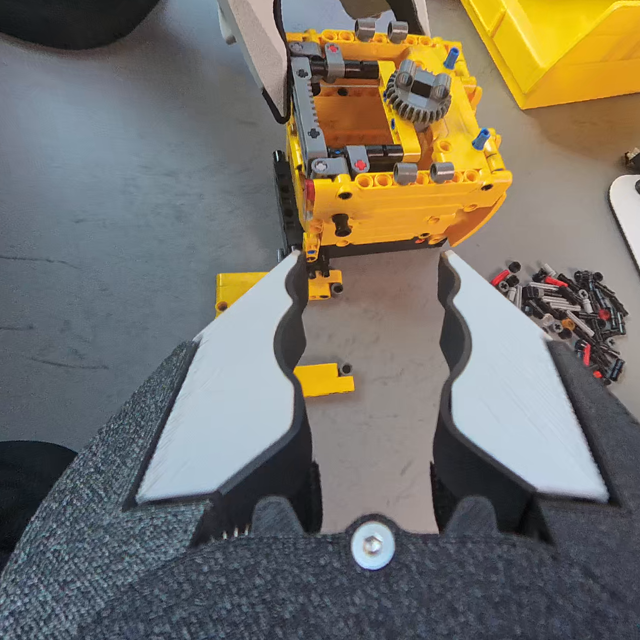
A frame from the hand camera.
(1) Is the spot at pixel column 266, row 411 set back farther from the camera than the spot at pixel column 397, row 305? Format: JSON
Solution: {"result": false}
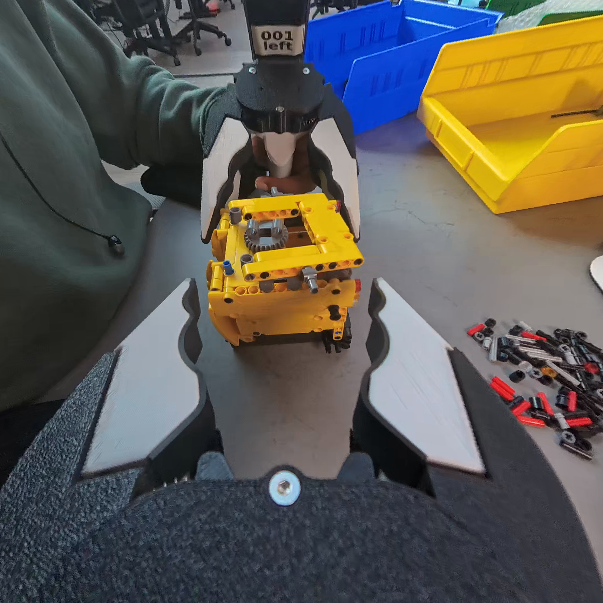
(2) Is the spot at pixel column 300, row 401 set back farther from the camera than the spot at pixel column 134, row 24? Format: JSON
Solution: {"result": false}
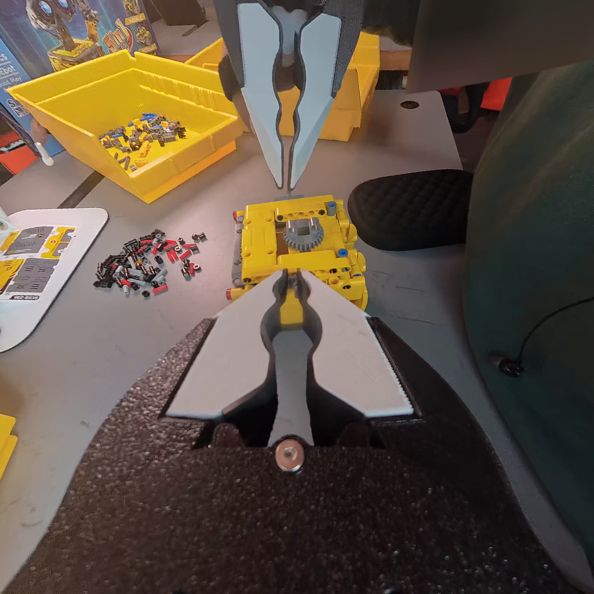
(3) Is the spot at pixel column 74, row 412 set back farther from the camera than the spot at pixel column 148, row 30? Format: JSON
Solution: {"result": false}
